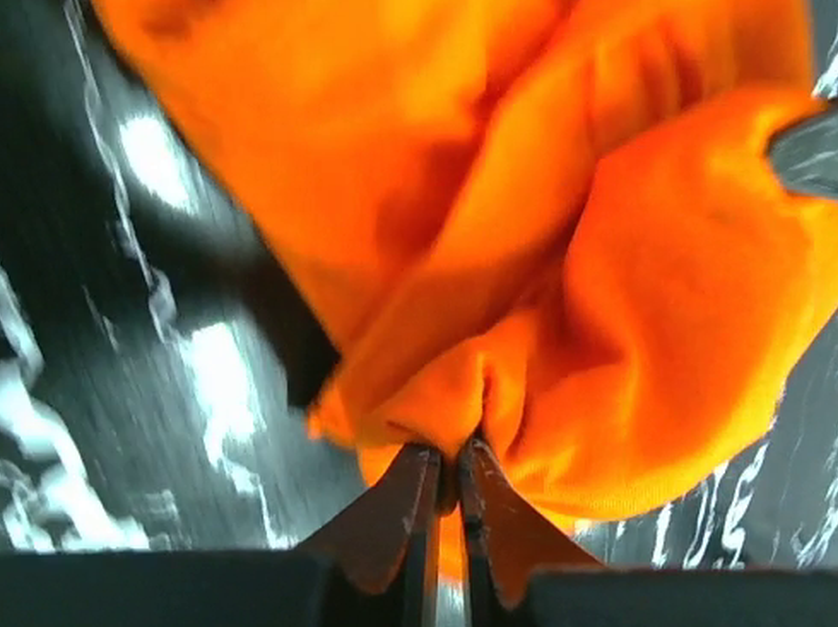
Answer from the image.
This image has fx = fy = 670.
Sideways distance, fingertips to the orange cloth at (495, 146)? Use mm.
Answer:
10 millimetres right
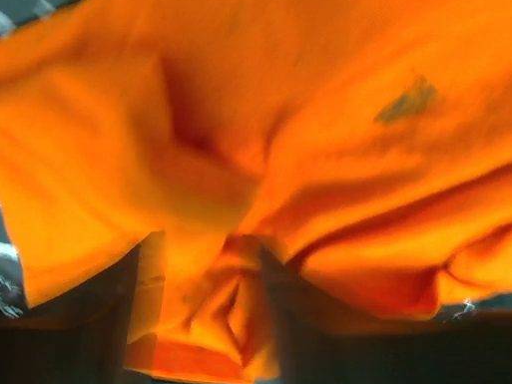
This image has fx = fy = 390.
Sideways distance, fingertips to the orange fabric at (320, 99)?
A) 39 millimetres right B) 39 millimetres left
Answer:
A)
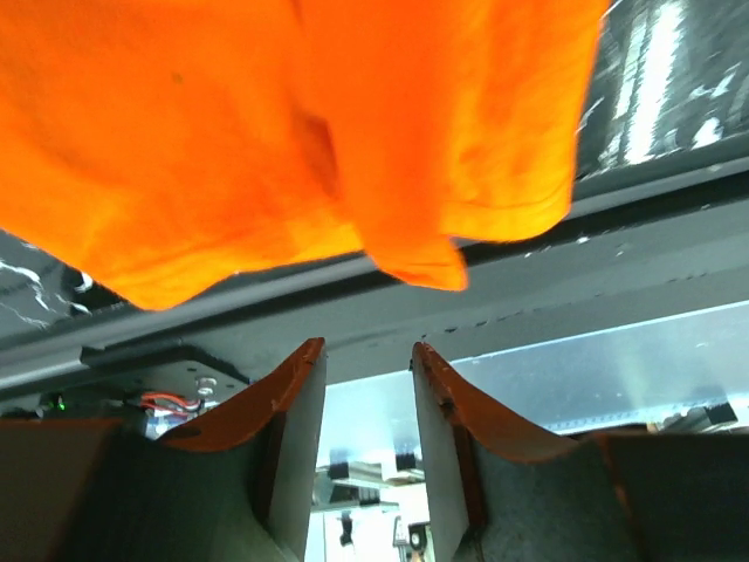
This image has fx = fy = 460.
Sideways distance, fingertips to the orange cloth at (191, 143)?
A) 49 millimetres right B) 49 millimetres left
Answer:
B)
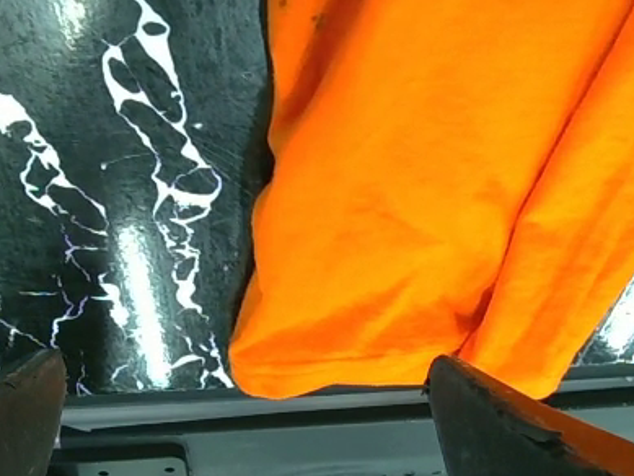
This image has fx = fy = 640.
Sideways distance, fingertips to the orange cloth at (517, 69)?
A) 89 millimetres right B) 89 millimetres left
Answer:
A)
